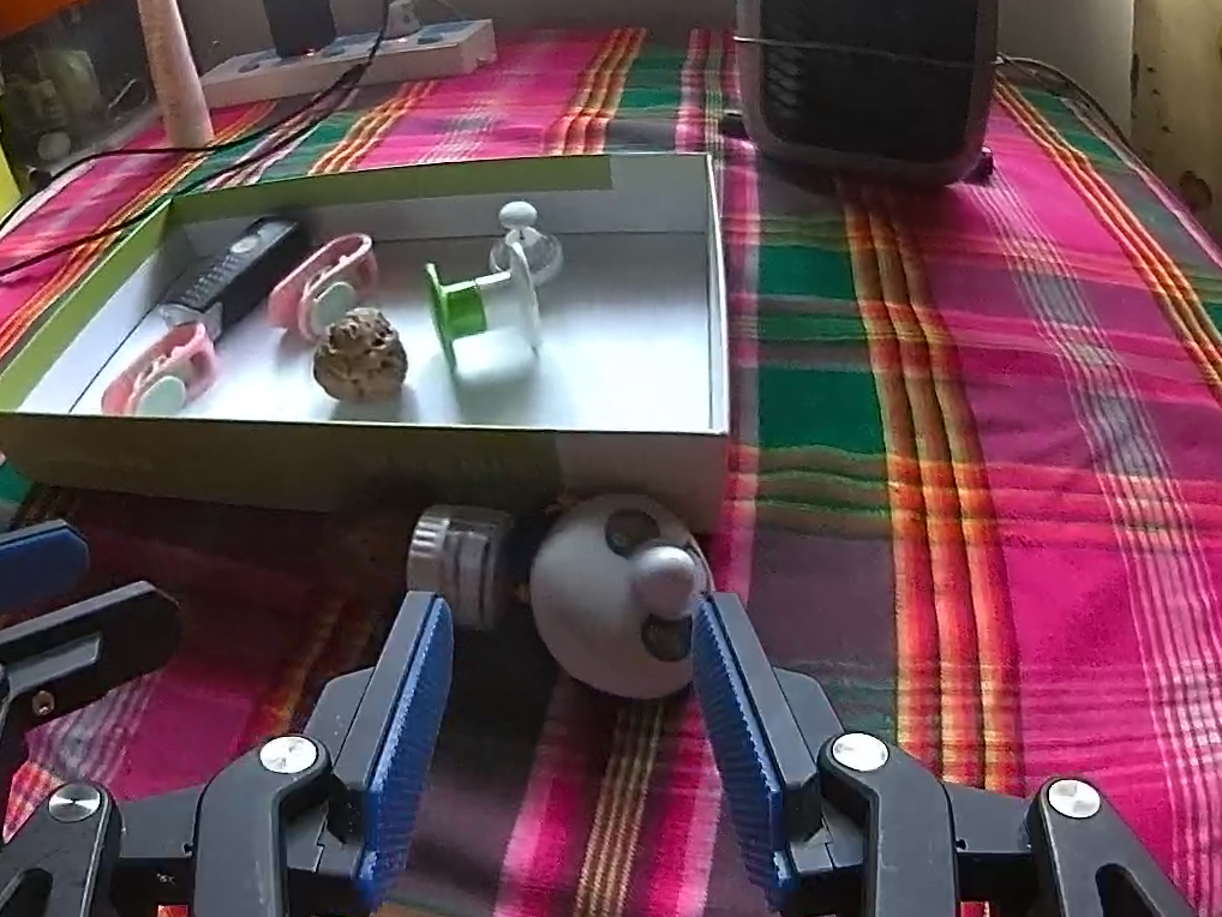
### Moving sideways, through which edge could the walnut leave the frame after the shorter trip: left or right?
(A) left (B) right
A

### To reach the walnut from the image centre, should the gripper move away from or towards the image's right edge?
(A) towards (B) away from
B

